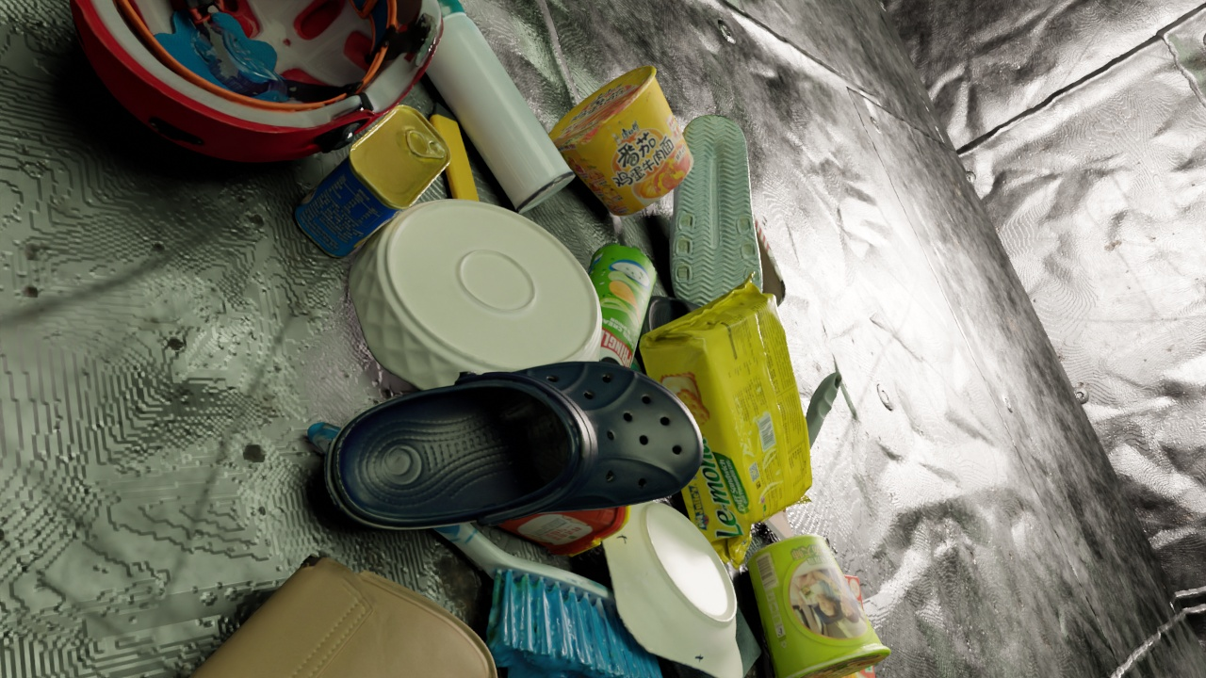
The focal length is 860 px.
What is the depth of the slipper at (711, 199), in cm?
100.1
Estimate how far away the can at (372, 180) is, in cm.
64.9
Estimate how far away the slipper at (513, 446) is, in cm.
55.5
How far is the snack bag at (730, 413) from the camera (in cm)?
81.9
